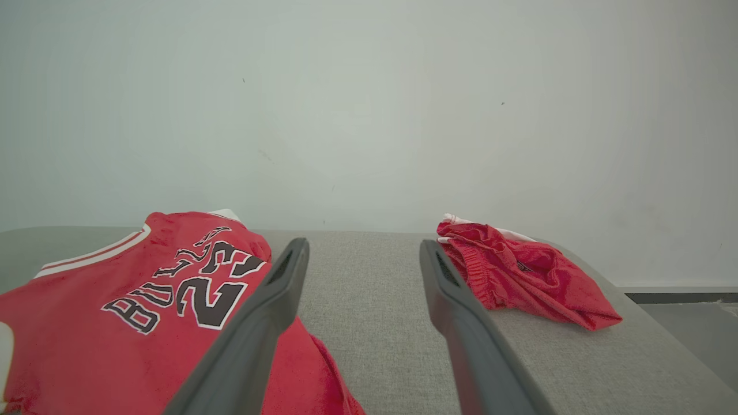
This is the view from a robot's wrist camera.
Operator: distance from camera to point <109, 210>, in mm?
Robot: 735mm.
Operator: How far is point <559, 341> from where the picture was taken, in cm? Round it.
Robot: 25cm.
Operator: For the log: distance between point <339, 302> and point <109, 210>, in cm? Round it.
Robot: 80cm.
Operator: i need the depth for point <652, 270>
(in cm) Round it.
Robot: 74cm.
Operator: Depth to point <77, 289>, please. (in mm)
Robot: 265mm.
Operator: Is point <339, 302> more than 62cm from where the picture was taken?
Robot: No.
